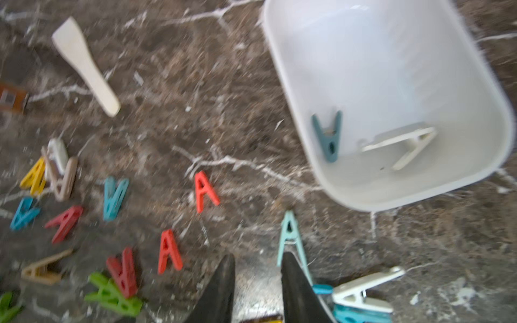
Question: in this photo, which way does the pale teal pin at (291, 237) have to slide to end up at the white pin at (418, 133): right or left?
[a] left
[b] right
Answer: b

Question: Quick one: left or right to line the gripper up with the dark teal pin at (327, 136)?
[a] left
[b] right
Answer: b

Question: Relative to where the dark teal pin at (327, 136) is in the frame, is the pale teal pin at (291, 237) up or down?
[a] down
[b] up
Answer: a

